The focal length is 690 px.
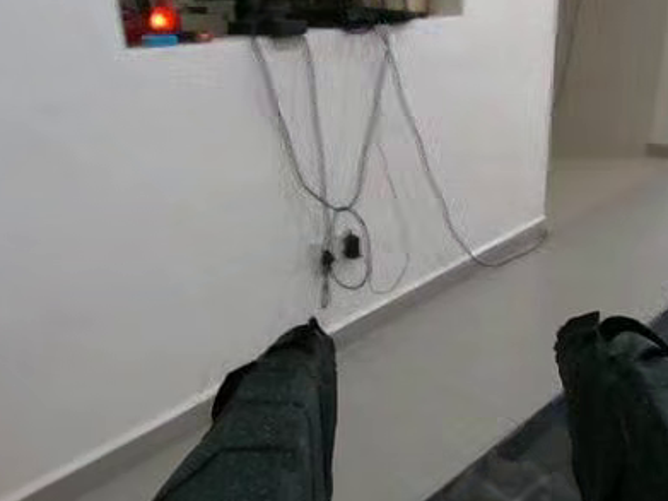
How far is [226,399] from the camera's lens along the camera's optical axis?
3.46 inches

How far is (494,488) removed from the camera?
37.2 centimetres

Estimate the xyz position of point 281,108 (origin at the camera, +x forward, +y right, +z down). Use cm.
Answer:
(151.4, -11.0, -30.2)

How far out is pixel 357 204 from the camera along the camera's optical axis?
1750 millimetres

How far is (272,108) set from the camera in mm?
1499

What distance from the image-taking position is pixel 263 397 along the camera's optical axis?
0.257 ft

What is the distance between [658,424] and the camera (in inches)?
2.73

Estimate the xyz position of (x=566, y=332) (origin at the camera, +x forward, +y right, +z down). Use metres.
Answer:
(0.102, 0.035, 0.012)

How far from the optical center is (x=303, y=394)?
0.079 meters

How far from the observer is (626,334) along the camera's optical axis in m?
0.089

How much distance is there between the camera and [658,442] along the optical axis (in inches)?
2.67
